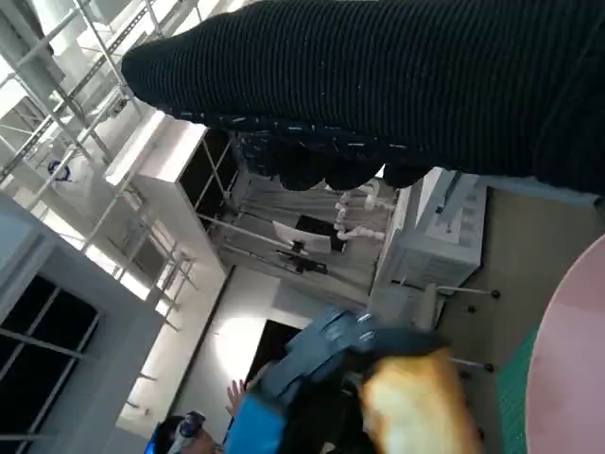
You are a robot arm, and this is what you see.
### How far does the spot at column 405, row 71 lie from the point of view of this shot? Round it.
8cm

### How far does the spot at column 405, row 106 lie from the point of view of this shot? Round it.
9cm

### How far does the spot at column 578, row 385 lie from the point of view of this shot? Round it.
24cm

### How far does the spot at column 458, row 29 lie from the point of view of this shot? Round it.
8cm

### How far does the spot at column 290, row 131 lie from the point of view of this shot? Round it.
10cm

